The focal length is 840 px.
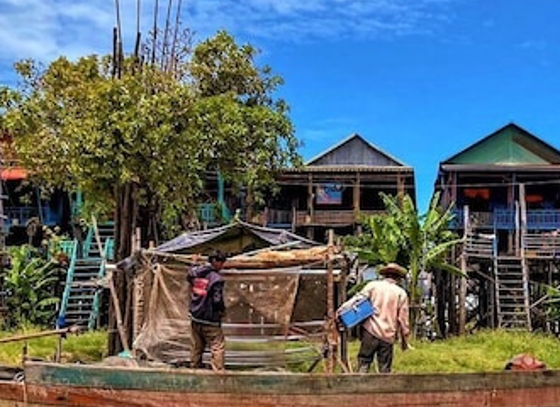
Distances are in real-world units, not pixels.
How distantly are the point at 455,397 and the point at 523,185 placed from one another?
17.6m

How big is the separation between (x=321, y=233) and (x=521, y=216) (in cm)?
626

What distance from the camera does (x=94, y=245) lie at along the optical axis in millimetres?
25206

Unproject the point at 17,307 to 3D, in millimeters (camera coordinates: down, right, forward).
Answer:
(2838, -6973, 23653)

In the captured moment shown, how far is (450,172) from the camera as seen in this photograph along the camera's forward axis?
2540 centimetres

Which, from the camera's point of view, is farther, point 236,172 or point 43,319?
point 43,319

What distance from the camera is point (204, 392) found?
28.7 feet

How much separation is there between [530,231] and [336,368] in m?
16.1

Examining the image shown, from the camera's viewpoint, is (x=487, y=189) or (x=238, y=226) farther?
(x=487, y=189)

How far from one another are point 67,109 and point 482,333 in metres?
11.1

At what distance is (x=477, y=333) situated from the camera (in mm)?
21149

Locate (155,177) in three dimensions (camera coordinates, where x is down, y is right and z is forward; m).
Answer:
(-0.46, -2.18, 15.47)

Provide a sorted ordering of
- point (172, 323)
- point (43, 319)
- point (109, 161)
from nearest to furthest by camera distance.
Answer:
1. point (172, 323)
2. point (109, 161)
3. point (43, 319)

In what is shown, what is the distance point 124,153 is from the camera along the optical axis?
49.4 feet

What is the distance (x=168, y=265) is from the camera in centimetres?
1144

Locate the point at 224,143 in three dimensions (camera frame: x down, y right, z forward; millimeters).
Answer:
(-1192, -1060, 17140)

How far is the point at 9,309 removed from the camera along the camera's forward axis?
2384cm

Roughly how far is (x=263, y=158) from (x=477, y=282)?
31.4 feet

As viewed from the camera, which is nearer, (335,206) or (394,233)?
(394,233)

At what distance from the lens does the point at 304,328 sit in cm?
1168

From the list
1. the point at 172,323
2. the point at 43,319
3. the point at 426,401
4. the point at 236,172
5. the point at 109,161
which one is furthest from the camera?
the point at 43,319

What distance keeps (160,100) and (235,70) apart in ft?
16.4

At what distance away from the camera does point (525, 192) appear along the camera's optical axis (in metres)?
25.8
